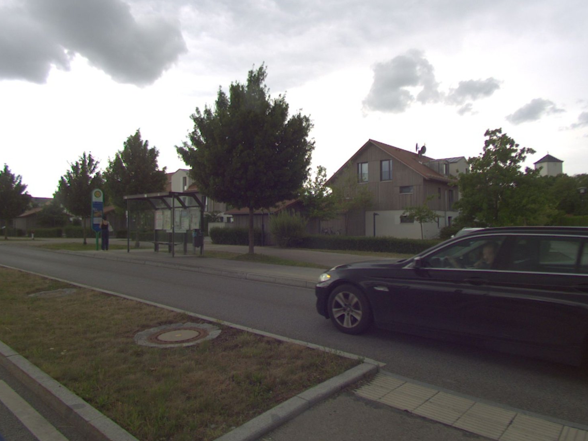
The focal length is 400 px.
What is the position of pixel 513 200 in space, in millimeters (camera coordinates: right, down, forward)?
(9284, -824, 17185)

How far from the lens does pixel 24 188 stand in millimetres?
41210

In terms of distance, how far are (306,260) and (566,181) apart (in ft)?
130

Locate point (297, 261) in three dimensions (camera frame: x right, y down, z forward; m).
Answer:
(0.11, 1.45, 14.46)

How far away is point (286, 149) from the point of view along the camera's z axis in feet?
50.5

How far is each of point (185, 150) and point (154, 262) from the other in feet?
13.4

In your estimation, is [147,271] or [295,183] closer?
[147,271]

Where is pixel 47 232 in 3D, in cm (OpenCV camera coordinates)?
(-3026, 146, 4857)

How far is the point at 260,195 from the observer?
46.7 feet

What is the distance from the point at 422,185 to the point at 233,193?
2811 centimetres

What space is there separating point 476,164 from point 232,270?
1149 cm

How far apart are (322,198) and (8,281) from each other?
18.7 m

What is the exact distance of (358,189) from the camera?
119 feet

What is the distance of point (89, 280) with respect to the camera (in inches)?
397

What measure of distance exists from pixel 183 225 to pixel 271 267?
6.46 m

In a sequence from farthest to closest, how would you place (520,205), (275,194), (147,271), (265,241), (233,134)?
(265,241), (520,205), (275,194), (233,134), (147,271)

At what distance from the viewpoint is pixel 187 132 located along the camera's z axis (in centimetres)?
1417

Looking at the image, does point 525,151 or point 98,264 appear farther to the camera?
point 525,151

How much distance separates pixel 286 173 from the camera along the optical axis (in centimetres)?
1410

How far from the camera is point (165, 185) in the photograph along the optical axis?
23.7 metres

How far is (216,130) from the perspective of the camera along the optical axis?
13565mm

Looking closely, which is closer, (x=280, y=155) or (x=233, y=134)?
(x=233, y=134)

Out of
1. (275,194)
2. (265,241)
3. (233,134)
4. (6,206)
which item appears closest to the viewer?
(233,134)
